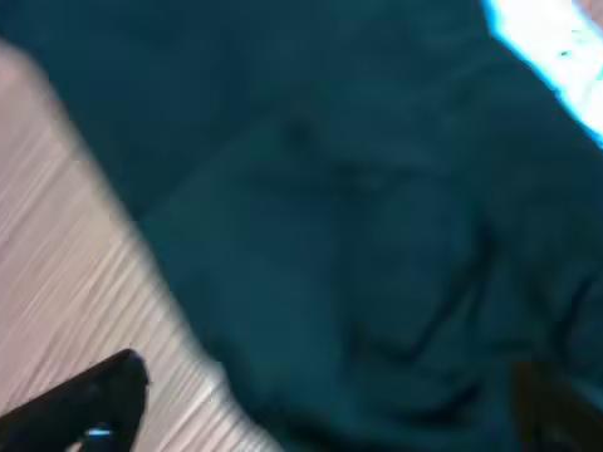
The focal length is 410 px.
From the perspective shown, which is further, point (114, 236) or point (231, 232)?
point (114, 236)

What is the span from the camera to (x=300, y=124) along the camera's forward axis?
267 millimetres

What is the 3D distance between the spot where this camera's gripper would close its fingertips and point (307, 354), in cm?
18.0

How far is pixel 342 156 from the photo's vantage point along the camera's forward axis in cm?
26.4

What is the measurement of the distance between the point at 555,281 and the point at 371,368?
12.5 centimetres

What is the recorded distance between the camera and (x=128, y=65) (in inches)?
12.31

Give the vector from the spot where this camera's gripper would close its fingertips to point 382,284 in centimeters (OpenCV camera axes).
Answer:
(4.6, 0.3, 16.3)

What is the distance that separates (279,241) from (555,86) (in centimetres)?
20.1

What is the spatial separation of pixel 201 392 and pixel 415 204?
0.647 feet

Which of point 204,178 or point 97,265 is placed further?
point 97,265

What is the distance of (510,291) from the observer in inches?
9.47

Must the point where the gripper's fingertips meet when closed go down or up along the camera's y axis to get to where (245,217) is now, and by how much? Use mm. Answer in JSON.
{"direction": "up", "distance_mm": 40}

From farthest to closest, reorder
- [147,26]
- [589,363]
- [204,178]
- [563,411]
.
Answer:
1. [147,26]
2. [204,178]
3. [589,363]
4. [563,411]

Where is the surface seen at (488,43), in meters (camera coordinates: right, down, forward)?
(0.121, -0.119, 0.256)

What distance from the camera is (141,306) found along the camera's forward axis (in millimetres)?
309

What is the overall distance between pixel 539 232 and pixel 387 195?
9.5cm

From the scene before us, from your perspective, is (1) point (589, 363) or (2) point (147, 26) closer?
(1) point (589, 363)

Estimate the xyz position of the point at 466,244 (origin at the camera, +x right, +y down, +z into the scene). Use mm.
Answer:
(103, 11, 248)

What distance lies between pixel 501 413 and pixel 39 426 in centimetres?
24.9

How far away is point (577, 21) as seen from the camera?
243 mm

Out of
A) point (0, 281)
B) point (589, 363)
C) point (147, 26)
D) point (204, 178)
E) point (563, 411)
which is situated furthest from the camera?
point (0, 281)

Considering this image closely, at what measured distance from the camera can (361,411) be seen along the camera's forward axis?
258 mm

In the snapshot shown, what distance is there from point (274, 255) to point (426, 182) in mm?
109

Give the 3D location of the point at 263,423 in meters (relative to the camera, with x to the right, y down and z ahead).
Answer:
(-0.026, 0.134, 0.277)

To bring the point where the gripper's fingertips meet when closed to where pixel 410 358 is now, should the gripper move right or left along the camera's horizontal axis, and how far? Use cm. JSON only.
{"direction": "right", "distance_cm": 6.2}

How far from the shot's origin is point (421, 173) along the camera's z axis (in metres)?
0.256

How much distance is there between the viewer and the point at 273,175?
271 millimetres
